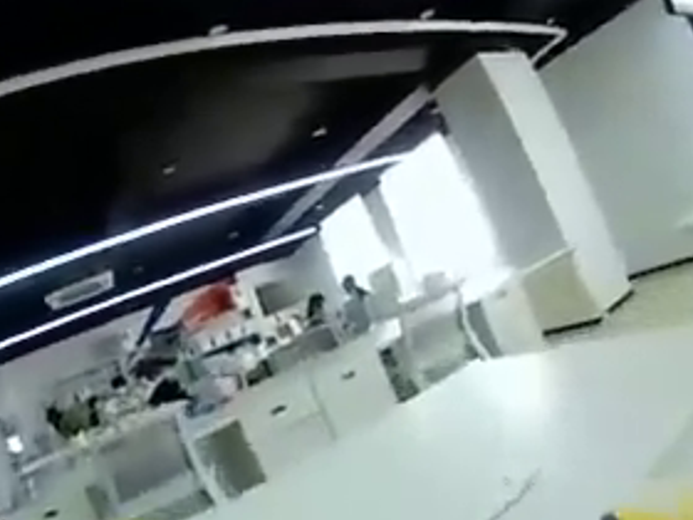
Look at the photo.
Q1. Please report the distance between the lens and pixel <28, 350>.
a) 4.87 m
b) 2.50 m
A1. a

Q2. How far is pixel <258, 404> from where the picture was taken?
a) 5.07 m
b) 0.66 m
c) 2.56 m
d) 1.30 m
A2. c

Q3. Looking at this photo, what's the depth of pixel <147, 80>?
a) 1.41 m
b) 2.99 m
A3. b

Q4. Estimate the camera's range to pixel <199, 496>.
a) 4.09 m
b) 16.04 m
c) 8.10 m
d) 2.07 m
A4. d

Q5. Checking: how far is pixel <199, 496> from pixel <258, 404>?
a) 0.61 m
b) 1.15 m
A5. a

